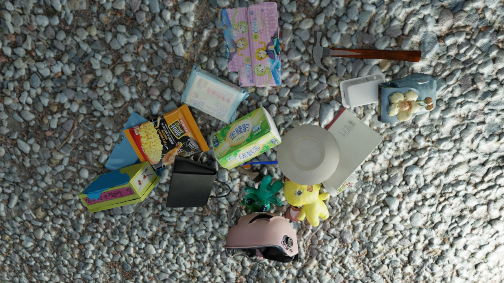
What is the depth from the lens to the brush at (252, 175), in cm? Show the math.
Opposite edges: (236, 167), (261, 180)
True size across the line of sight ≈ 9.0 cm
Apparent size = √((261 − 236)² + (180 − 167)²) = 28 px
Focal length ≈ 360 px
Distance = focal length × true size ÷ apparent size = 360 × 9.0 ÷ 28 = 115.7 cm
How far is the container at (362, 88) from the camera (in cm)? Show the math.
Opposite edges: (340, 90), (385, 81)
True size across the line of sight ≈ 13.4 cm
Apparent size = √((385 − 340)² + (90 − 81)²) = 46 px
Distance = focal length × true size ÷ apparent size = 360 × 13.4 ÷ 46 = 104.9 cm
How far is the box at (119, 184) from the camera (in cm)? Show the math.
Opposite edges: (80, 199), (158, 177)
True size across the line of sight ≈ 25.5 cm
Apparent size = √((158 − 80)² + (199 − 177)²) = 81 px
Distance = focal length × true size ÷ apparent size = 360 × 25.5 ÷ 81 = 113.3 cm
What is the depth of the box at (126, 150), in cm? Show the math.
Opposite edges: (132, 112), (159, 175)
True size across the line of sight ≈ 22.4 cm
Apparent size = √((159 − 132)² + (175 − 112)²) = 69 px
Distance = focal length × true size ÷ apparent size = 360 × 22.4 ÷ 69 = 116.9 cm
